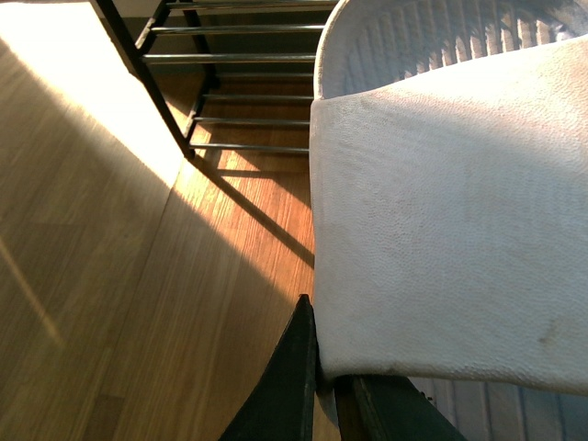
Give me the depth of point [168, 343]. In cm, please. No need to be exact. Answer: ~51 cm.
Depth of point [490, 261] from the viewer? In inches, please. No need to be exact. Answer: ~3 in.
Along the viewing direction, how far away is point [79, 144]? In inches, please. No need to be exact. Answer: ~29 in.
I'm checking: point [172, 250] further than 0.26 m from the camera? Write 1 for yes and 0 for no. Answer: 1
